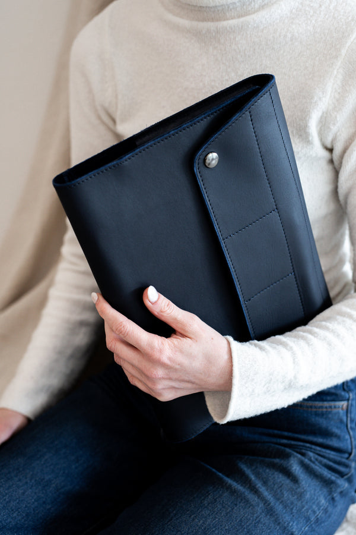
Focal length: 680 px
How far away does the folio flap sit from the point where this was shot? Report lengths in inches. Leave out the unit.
26.9
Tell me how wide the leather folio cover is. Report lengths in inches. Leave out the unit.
8.8
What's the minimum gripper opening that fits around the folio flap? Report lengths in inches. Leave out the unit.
3.6
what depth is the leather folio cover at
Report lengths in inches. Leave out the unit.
26.2
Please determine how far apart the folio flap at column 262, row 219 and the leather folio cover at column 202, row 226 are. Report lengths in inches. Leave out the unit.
2.5
